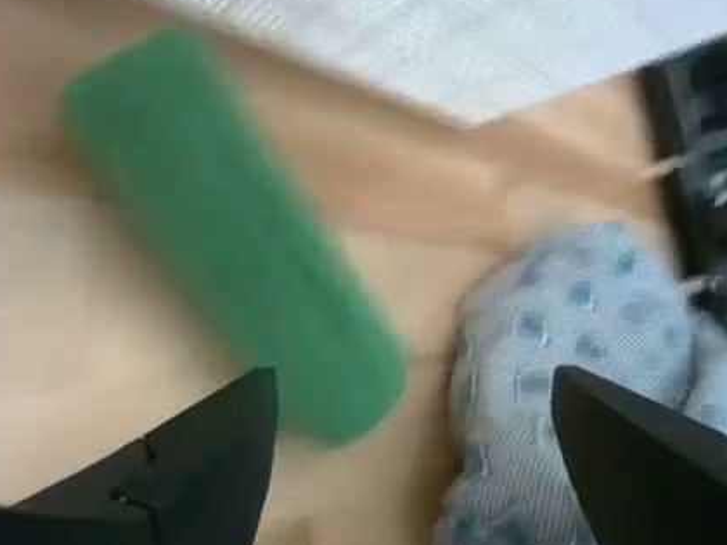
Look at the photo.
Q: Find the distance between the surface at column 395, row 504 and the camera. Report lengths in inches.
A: Roughly 7.3 inches.
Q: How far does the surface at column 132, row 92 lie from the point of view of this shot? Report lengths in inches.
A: Roughly 5.1 inches.
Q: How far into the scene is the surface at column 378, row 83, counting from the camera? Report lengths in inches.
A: Roughly 8.5 inches.
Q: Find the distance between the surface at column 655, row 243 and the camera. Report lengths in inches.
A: Roughly 18.0 inches.
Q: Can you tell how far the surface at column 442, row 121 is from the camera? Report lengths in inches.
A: Roughly 10.4 inches.
